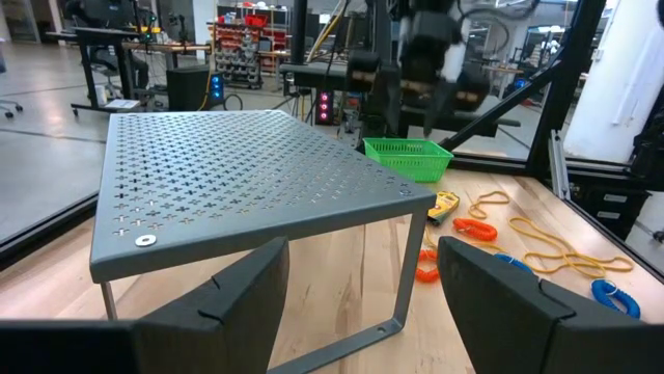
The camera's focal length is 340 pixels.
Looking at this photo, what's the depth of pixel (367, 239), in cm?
43.3 centimeters
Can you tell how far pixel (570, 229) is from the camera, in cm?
52.1 centimeters
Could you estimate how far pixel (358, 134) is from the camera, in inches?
31.0 inches
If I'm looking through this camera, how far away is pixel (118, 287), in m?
0.324 meters
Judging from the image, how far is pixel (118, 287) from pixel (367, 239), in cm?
27.7 centimeters
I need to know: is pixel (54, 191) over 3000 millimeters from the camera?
no
